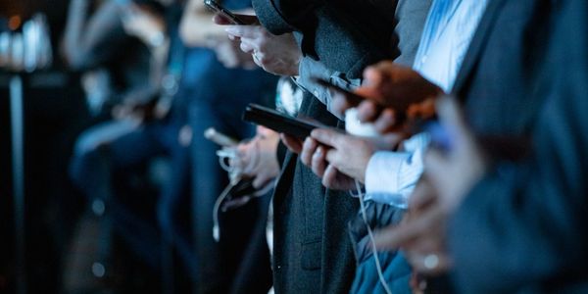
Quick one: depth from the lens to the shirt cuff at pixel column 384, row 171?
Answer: ~1957 millimeters
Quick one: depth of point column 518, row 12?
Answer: ~1758 millimeters
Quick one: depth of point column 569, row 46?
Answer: ~1567 millimeters
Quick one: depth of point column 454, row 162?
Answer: ~1572 millimeters
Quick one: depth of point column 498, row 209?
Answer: ~1537 millimeters
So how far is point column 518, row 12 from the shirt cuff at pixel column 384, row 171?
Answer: ~342 millimeters
